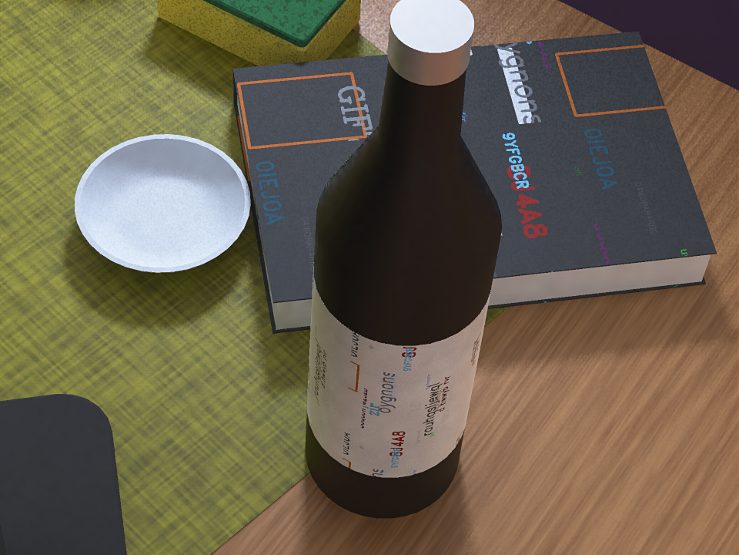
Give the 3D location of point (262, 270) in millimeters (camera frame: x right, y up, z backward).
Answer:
(-56, 3, -935)

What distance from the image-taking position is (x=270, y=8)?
0.993 meters

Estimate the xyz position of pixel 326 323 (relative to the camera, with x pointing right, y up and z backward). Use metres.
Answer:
(-0.018, -0.019, -0.749)

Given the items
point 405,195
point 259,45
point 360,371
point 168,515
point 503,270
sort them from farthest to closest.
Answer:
point 259,45
point 503,270
point 168,515
point 360,371
point 405,195

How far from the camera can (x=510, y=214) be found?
0.930 metres

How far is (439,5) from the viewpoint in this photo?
0.637 meters

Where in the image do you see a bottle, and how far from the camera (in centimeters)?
(402, 281), 70.0 centimeters

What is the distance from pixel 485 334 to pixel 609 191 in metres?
0.103

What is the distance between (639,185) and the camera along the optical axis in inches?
37.26

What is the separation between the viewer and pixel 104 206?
37.24 inches

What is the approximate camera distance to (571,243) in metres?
0.921

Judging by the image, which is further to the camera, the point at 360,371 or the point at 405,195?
the point at 360,371

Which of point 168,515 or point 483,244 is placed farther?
point 168,515

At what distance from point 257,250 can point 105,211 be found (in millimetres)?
84

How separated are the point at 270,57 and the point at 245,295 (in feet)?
0.510

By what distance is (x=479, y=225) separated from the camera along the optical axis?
0.703 meters

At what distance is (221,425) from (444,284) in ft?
0.707

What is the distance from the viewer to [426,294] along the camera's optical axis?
2.308 feet
